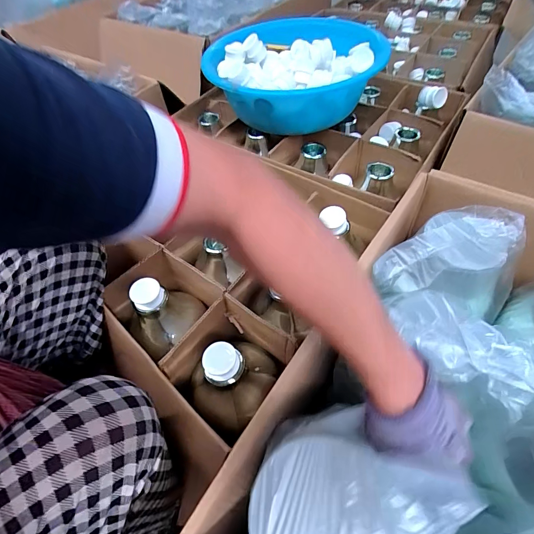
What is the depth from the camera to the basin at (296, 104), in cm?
70.3
